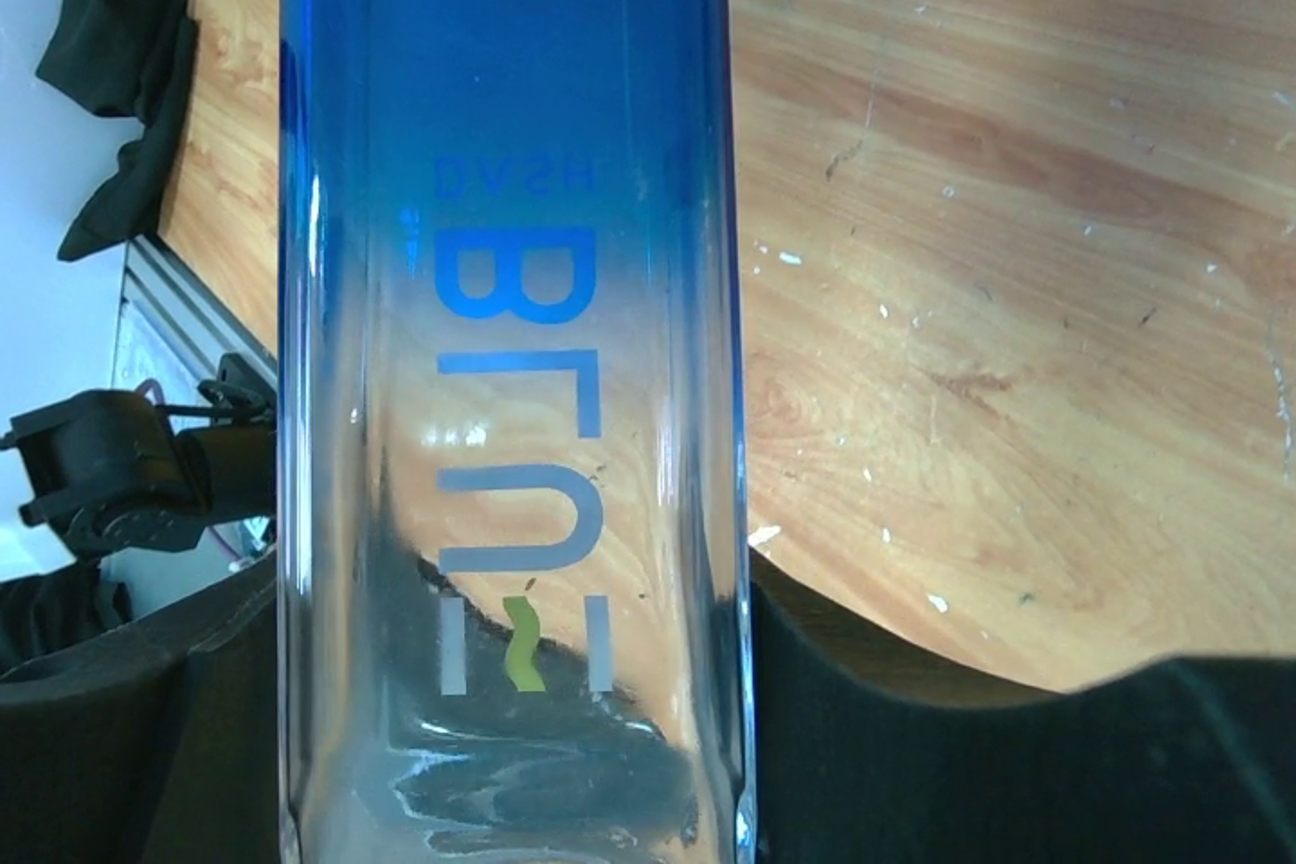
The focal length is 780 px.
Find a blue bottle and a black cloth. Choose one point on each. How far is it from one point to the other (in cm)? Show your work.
Blue bottle: pixel (515, 638), depth ~ 8.9 cm
Black cloth: pixel (117, 62), depth ~ 54.6 cm
Offset in the image plane ~ 41.9 cm
Depth offset = 54.6 - 8.9 = 45.7 cm
Distance = sqrt(offset in the image plane**2 + depth offset**2) = sqrt(41.9**2 + 45.7**2) = 62.0 cm
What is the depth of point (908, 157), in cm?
24.2
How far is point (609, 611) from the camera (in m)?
0.090
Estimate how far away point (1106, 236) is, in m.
0.211
